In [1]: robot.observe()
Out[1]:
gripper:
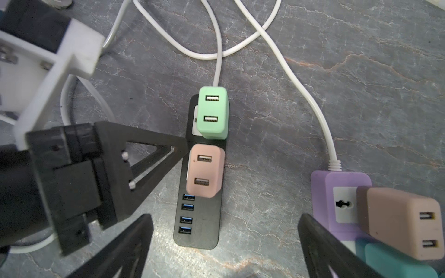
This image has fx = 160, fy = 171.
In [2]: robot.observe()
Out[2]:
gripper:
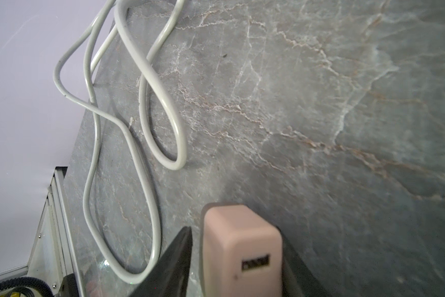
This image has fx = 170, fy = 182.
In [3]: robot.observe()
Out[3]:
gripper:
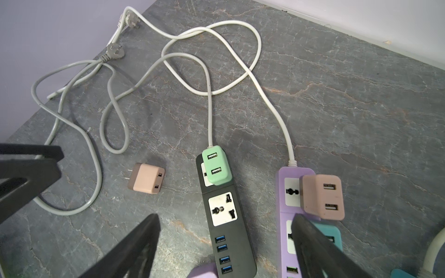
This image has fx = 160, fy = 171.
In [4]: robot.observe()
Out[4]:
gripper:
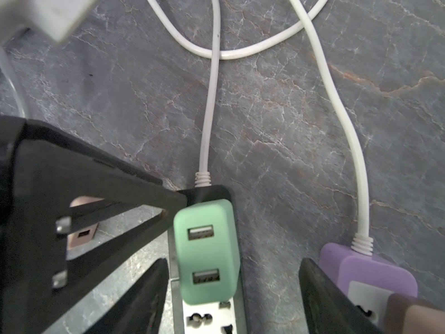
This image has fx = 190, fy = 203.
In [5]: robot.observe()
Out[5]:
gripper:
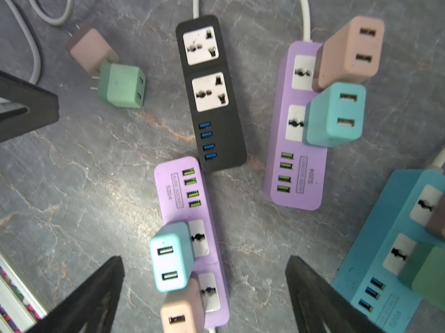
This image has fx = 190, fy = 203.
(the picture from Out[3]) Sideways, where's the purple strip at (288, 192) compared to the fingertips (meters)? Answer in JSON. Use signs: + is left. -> {"left_m": -0.088}
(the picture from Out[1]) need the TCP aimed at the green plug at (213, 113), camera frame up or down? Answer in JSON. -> {"value": "up"}
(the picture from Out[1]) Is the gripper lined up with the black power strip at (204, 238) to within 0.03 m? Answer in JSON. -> {"value": false}
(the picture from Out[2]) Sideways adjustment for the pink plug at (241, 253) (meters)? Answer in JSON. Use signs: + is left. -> {"left_m": -0.005}
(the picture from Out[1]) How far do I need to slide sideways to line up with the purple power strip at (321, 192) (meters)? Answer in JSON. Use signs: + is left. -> {"left_m": -0.110}
